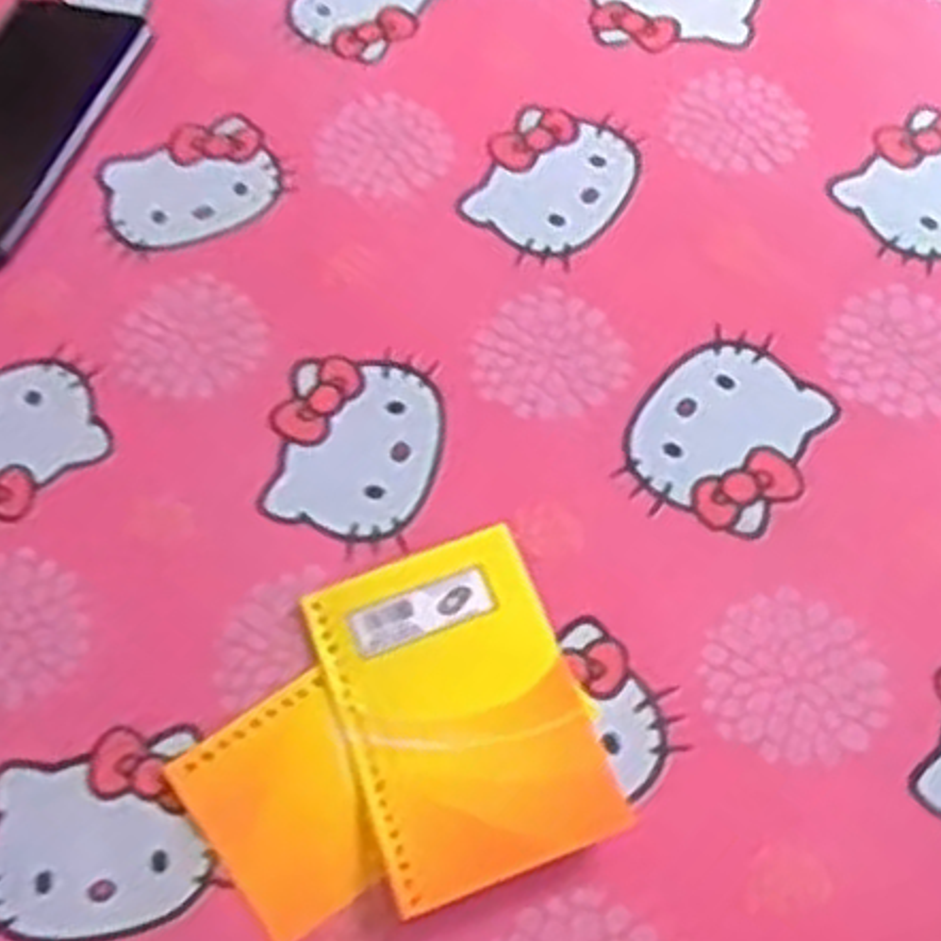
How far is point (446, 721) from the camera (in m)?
0.494
